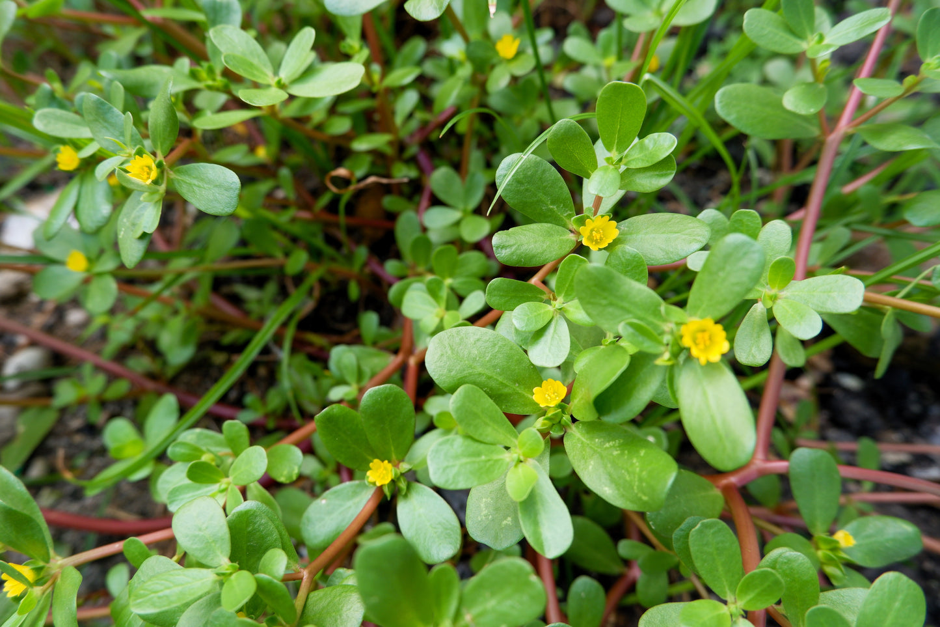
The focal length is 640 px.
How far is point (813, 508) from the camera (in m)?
0.152
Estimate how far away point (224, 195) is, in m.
0.148
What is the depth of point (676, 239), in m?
0.132
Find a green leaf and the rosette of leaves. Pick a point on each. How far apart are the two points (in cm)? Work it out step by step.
Green leaf: at (484, 366), depth: about 13.4 cm
Rosette of leaves: at (116, 159), depth: about 15.2 cm
Gap across the image: about 9.9 cm
Depth gap = 15.2 - 13.4 = 1.8 cm
Total distance = sqrt(gap across the image^2 + depth gap^2) = sqrt(9.9^2 + 1.8^2) = 10.1 cm
